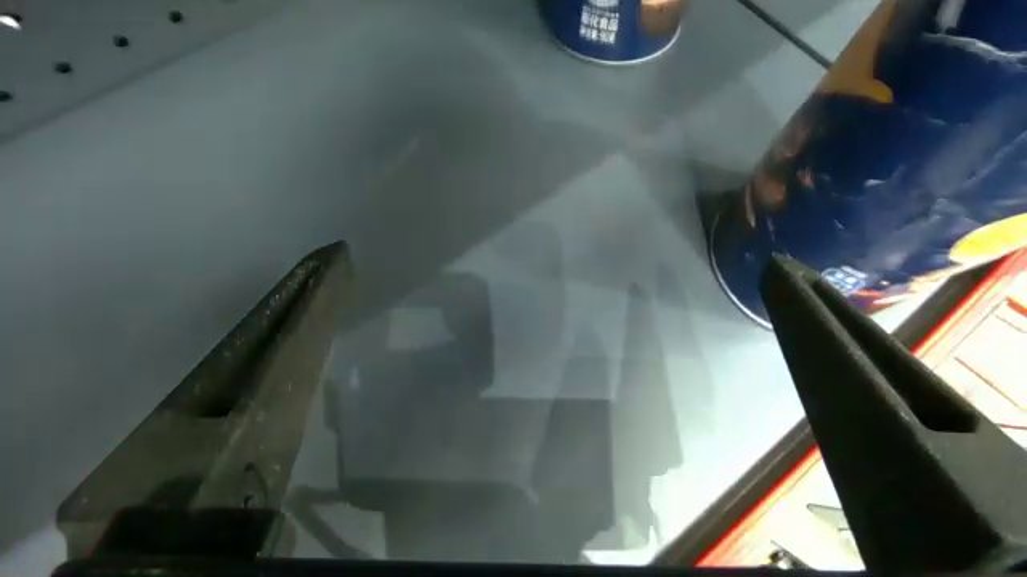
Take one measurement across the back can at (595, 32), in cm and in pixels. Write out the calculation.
Actual size ≈ 5.8 cm
Edges: (551, 32), (677, 32)
Size in pixels = 677 - 551 = 126 px
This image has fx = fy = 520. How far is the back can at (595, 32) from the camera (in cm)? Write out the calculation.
Depth = focal length · actual size / size in pixels = 520 · 5.8 / 126 = 23.9 cm
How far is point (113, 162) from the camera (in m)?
0.221
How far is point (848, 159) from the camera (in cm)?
13.1
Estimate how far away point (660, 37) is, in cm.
23.7
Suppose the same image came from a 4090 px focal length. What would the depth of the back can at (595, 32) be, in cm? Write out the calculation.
Depth = focal length · actual size / size in pixels = 4090 · 5.8 / 126 = 188.3 cm
